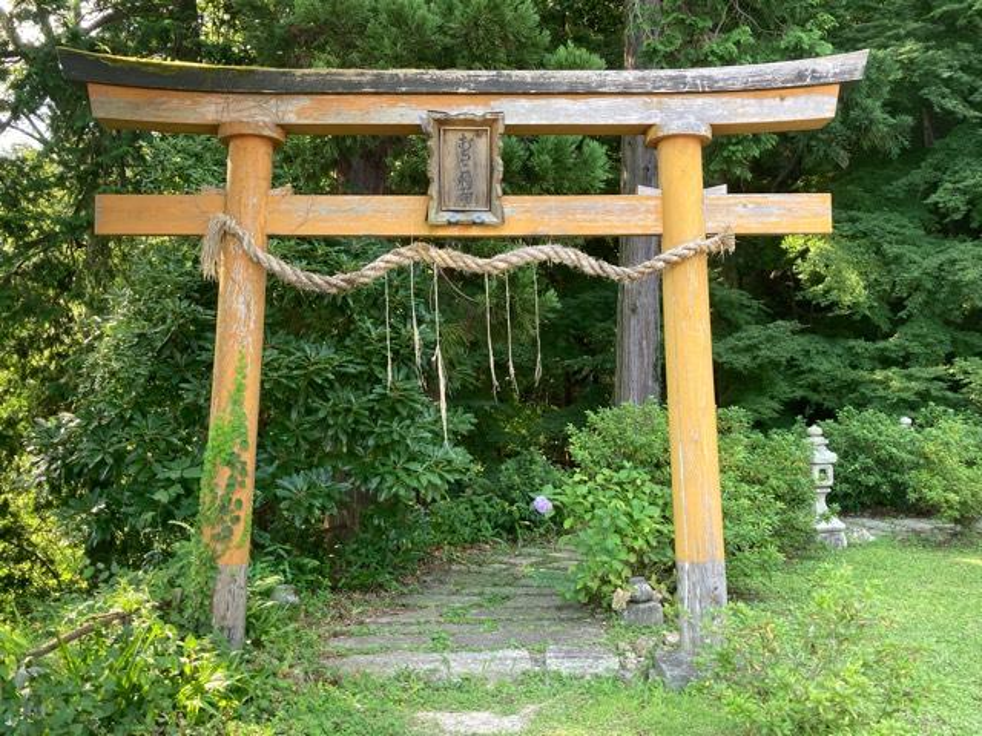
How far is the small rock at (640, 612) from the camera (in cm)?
520.3
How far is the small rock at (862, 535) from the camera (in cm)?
802.3
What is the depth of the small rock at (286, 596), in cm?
512.1
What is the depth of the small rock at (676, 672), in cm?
436.3
